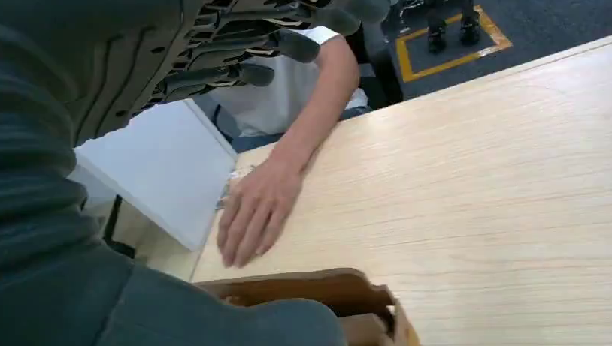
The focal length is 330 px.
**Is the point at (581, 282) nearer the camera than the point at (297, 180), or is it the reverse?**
the point at (581, 282)

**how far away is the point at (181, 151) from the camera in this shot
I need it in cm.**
45.0 centimeters

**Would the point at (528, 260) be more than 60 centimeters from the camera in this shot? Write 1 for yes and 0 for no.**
0

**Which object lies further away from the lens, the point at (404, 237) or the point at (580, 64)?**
the point at (580, 64)

